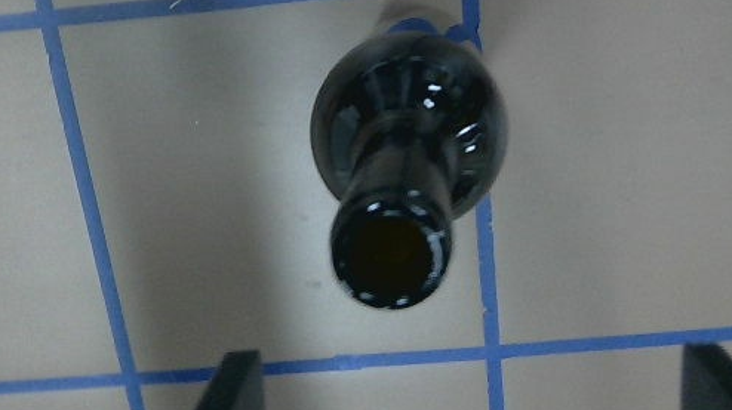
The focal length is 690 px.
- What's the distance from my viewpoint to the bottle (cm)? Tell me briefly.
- It's about 21.9 cm away.
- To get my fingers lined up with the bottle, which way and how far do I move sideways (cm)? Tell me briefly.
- Best guess: 1.5 cm to the left.
